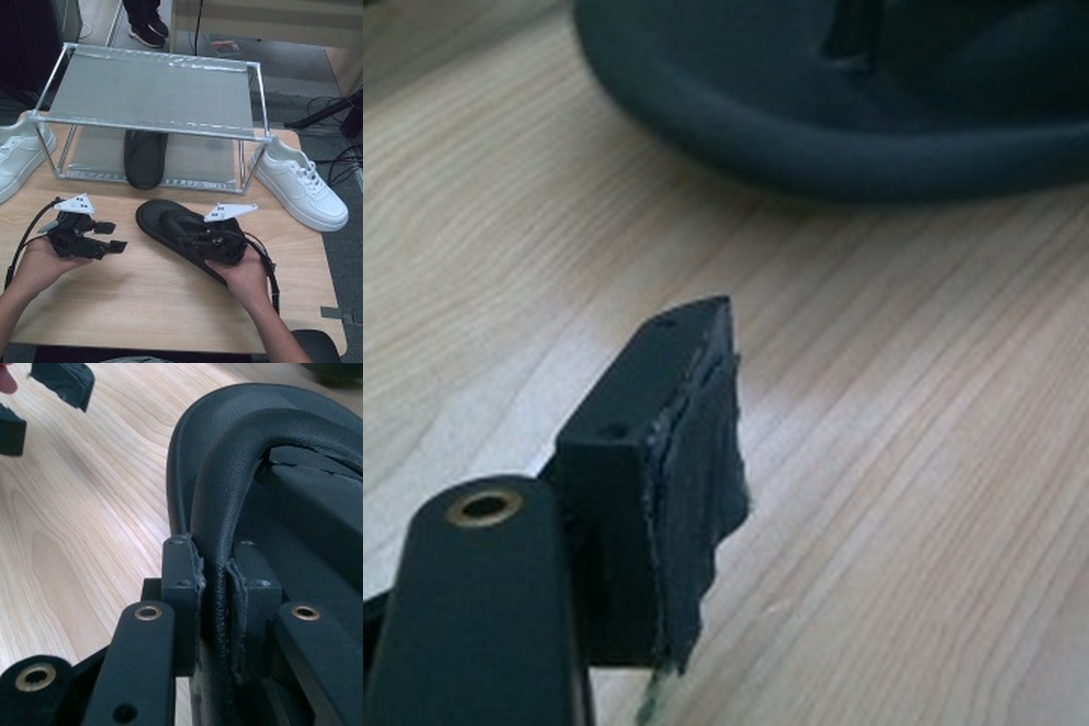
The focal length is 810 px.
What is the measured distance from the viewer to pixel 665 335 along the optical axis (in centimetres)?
9.4

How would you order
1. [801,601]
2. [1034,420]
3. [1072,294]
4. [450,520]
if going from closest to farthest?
1. [450,520]
2. [801,601]
3. [1034,420]
4. [1072,294]

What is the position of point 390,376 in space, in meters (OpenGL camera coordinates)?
(-0.063, -0.002, -0.167)

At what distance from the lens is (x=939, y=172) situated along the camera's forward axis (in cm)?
16.3

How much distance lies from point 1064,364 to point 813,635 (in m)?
0.09

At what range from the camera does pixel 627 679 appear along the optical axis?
0.14m

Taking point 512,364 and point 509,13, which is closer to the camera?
point 512,364

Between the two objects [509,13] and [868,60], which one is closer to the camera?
[868,60]

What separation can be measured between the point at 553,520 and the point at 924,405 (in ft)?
0.40

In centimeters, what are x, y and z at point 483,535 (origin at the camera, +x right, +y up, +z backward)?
(-1.9, -1.4, -7.1)

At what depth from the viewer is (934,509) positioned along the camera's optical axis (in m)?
0.17

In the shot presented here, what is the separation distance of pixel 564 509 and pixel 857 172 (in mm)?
106

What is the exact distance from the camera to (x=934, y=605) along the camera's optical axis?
158 millimetres

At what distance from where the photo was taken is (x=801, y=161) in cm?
16.0

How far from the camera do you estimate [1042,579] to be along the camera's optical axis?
0.536 ft

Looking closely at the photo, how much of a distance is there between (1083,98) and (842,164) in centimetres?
6.9

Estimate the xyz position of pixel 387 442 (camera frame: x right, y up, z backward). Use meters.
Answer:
(-0.061, -0.014, -0.160)

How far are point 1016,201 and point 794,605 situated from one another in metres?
0.13

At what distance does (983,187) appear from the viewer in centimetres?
16.8

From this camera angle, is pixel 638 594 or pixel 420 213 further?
pixel 420 213

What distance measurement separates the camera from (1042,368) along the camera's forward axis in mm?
189

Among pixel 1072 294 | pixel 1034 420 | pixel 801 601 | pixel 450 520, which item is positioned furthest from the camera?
pixel 1072 294

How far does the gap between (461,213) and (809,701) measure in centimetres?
12.5
